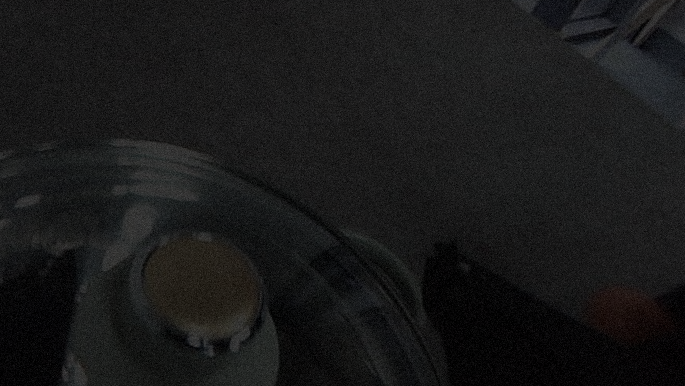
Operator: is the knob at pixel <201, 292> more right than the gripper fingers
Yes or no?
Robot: no
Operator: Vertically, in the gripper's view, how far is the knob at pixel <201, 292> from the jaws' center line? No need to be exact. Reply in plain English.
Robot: The up/down offset of the knob at pixel <201, 292> from the tool axis, in the gripper frame, is 56 mm down.
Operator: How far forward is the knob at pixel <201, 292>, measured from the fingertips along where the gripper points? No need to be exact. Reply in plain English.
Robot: Moving straight along its axis, the tool tip reaches the level of the knob at pixel <201, 292> after 76 mm.
